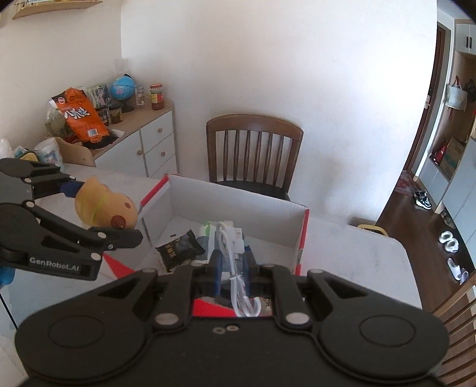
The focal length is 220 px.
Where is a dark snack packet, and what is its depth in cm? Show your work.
Position in the image: (180, 247)
Endpoints: (162, 260), (197, 242)
Apparent span = sqrt((197 - 162)^2 + (260 - 242)^2) = 39 px
Actual span: about 6.4 cm
Distance from the camera = focal length * actual span / apparent span = 220 * 6.4 / 39 = 36.1 cm
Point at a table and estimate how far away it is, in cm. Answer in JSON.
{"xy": [351, 250], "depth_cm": 43.2}
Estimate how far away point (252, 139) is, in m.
1.073
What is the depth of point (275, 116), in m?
1.002
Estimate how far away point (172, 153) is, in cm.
122.3
